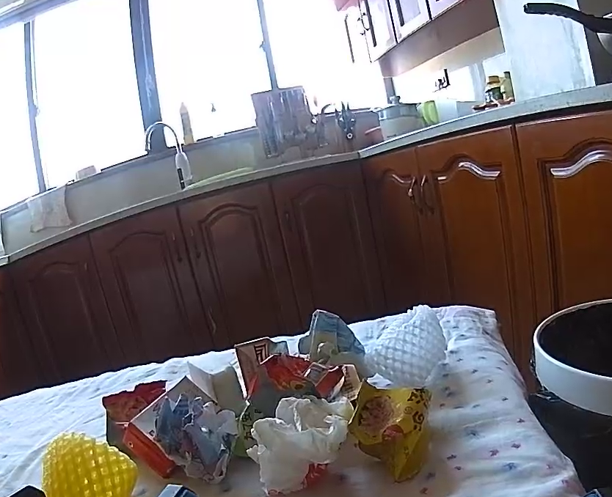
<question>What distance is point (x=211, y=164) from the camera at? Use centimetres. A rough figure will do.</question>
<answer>209 centimetres</answer>
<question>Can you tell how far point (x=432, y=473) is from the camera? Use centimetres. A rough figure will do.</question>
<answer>25 centimetres</answer>
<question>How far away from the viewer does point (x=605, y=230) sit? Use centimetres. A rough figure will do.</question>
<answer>67 centimetres</answer>
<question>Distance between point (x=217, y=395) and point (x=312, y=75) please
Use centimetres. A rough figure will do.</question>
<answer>230 centimetres</answer>
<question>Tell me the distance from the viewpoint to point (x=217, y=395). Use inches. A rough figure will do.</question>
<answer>15 inches</answer>
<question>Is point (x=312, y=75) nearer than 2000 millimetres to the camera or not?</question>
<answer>No</answer>
